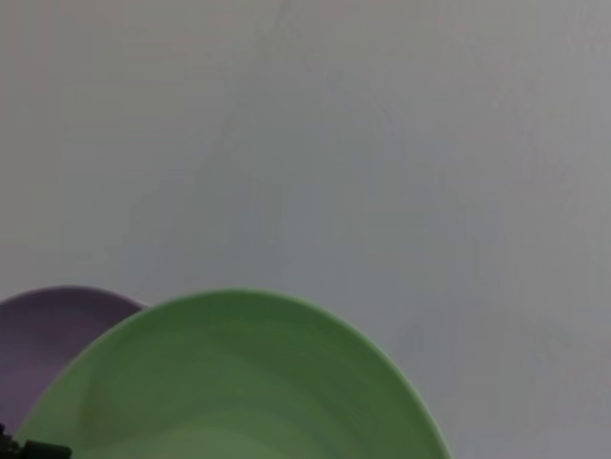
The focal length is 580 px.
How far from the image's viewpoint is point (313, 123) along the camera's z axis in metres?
0.628

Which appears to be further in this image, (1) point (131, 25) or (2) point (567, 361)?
(1) point (131, 25)

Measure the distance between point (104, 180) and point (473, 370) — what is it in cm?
42.8

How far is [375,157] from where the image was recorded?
604mm

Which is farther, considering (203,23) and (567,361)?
(203,23)

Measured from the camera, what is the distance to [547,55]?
60.9 centimetres

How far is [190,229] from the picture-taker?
609mm

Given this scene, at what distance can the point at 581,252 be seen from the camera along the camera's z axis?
0.539 metres

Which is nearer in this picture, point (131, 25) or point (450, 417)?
point (450, 417)

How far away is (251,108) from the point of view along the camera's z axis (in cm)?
64.4

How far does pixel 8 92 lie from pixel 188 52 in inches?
8.32

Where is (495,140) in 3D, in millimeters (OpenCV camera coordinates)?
(186, -92, 589)

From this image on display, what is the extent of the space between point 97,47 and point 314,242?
0.353 metres

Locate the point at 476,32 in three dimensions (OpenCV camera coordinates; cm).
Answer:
(17.8, -21.4, 63.1)

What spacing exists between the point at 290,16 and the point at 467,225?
1.043 feet

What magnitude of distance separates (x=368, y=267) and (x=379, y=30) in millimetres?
274

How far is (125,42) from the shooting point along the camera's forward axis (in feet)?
2.241

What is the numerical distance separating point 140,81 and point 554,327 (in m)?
0.508

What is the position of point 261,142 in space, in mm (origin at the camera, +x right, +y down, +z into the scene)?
(-56, -97, 630)

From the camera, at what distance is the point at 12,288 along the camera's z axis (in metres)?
0.604

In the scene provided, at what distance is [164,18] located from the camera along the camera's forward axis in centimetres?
68.8
